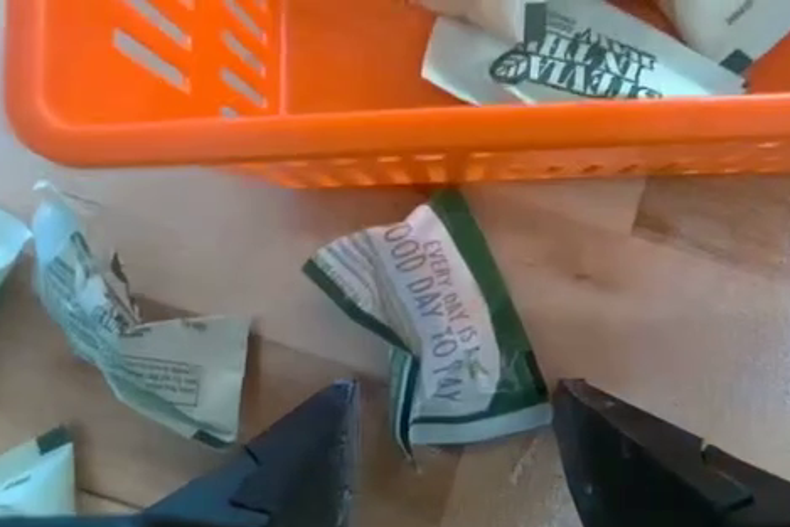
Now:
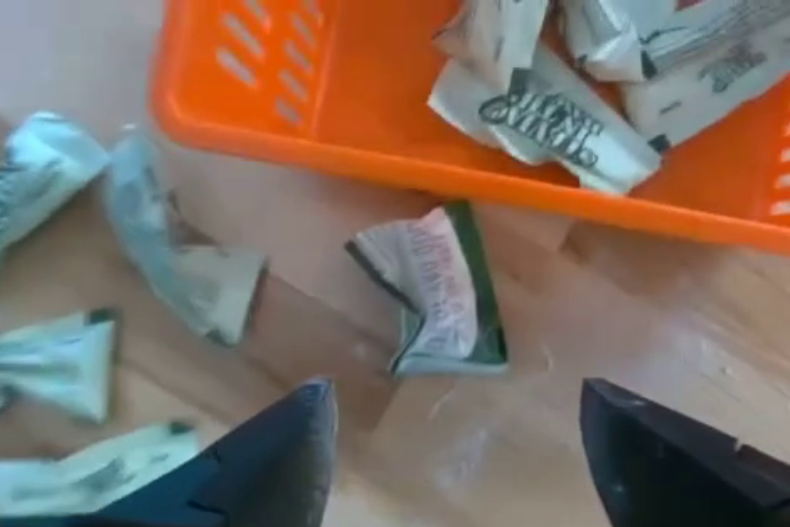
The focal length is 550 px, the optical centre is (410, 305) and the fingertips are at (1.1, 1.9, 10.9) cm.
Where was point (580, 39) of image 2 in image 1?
out of view
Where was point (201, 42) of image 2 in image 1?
[78, 19]
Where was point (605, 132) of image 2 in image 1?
[660, 63]
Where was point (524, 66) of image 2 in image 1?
[537, 2]
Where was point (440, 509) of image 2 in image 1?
out of view
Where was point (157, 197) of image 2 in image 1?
[92, 268]
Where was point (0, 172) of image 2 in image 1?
out of view
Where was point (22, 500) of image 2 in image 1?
out of view
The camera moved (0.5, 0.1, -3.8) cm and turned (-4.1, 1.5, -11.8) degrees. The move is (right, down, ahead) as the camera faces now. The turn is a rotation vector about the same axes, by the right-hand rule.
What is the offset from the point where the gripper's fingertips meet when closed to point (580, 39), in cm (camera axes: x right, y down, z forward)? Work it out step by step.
Match in image 1: out of view, so can't triangulate
Depth by eye ≈ 13.9 cm
Right of the camera = (x − centre x) × depth / focal length = (580 − 410) × 13.9 / 550 = 4.3 cm
Down from the camera = (y − centre y) × depth / focal length = (39 − 305) × 13.9 / 550 = -6.7 cm
From the fingertips = (right, down, depth) − fingertips = (4.3, -6.7, 13.9) − (1.1, 1.9, 10.9) = (3.2, -8.6, 3.0) cm
Between the fingers? no
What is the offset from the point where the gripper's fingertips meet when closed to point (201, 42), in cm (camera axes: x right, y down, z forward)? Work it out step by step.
Match in image 1: (78, 19)
Lens distortion: small
Corrected for the turn = (78, 19) rotated by (4.1, -1.5, 11.8) degrees = (116, -106)
Parallax in y = -106 − 42 = -148 px
Pixels from centre = -106 − 305 = -411 px
Depth = (focal length × move down − pixels from centre × move ahead) / parallax = (550 × 0.1 − (-411) × (-3.8)) / (-148) = (55 − 1561.8) / (-148) = -1506.8 / (-148) = 10.2 cm
Right of the camera = (x − centre x) × depth / focal length = (201 − 410) × 10.2 / 550 = -3.9 cm
Down from the camera = (y − centre y) × depth / focal length = (42 − 305) × 10.2 / 550 = -4.9 cm
From the fingertips = (right, down, depth) − fingertips = (-3.9, -4.9, 10.2) − (1.1, 1.9, 10.9) = (-5.0, -6.8, -0.7) cm
Between the fingers? no
